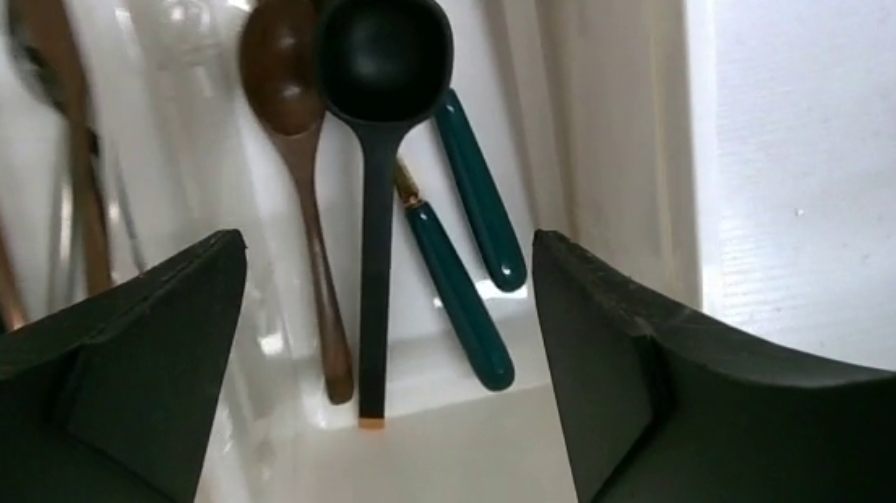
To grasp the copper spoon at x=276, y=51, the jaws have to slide left.
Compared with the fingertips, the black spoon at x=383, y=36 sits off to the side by 2 millimetres to the left.
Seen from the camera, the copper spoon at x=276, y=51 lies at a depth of 205 millimetres.
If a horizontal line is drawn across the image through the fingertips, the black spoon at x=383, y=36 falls above it.
